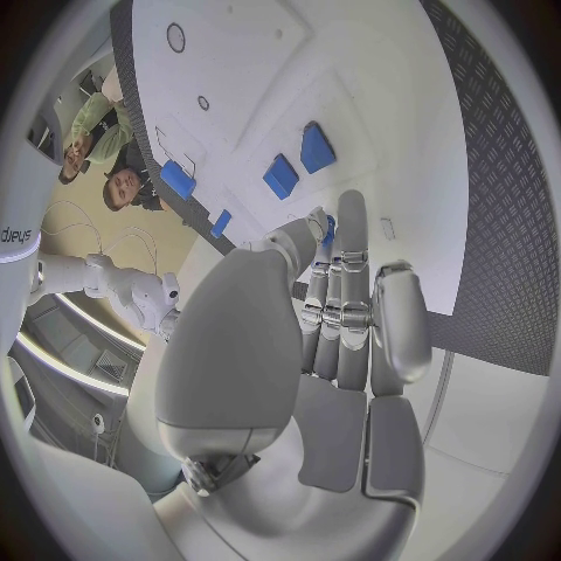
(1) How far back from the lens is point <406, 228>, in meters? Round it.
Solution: From where the picture was taken, point <406, 228> is about 0.10 m away.
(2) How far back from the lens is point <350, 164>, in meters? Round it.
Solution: From where the picture was taken, point <350, 164> is about 0.08 m away.
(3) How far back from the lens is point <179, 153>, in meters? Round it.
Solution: From where the picture was taken, point <179, 153> is about 0.15 m away.
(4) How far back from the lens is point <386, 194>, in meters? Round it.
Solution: From where the picture was taken, point <386, 194> is about 0.09 m away.
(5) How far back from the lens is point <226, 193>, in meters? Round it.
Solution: From where the picture was taken, point <226, 193> is about 0.20 m away.
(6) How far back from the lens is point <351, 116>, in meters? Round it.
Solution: From where the picture was taken, point <351, 116> is about 0.06 m away.
